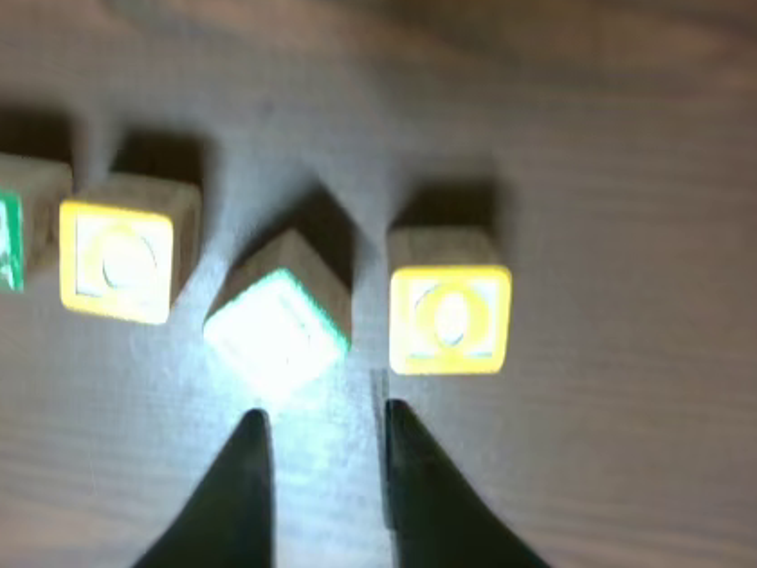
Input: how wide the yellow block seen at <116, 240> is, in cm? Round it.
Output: 3 cm.
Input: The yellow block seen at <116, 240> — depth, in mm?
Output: 149 mm.
